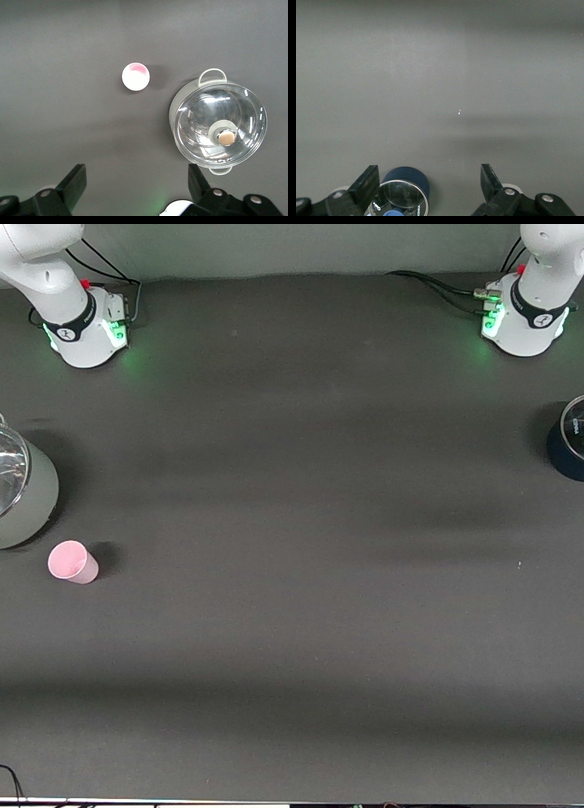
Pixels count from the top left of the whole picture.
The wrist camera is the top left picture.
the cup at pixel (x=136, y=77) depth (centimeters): 53.7
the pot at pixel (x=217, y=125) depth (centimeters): 42.6
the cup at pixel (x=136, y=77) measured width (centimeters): 8.5
